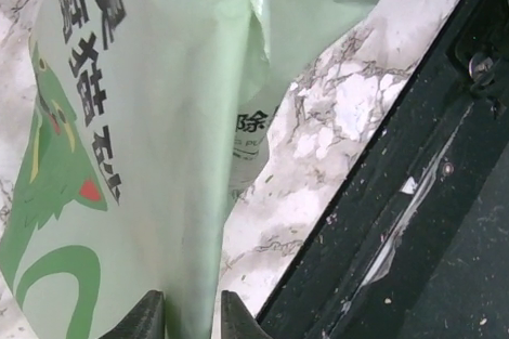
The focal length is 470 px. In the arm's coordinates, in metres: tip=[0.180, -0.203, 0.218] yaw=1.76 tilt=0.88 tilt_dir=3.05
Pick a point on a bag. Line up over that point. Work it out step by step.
Bag: pixel (171, 54)
Spot straight below the gripper: (192, 300)
Error right in the image ≈ -0.011 m
Error up in the image ≈ 0.069 m
Image right, in the arm's axes = (cos(yaw), sin(yaw)) = (cos(1.76), sin(1.76)) = (-0.188, 0.982)
Image up, in the arm's axes = (-sin(yaw), cos(yaw)) = (-0.982, -0.188)
Move = error right × image right + error up × image up = -0.011 × (-0.188, 0.982) + 0.069 × (-0.982, -0.188) = (-0.066, -0.024) m
New position = tip + move = (0.180, -0.203) + (-0.066, -0.024) = (0.114, -0.227) m
Length of the move = √((-0.066)² + (-0.024)²) = 0.070 m
Lined up already (within 0.02 m)? 0.070 ≥ 0.02, so no
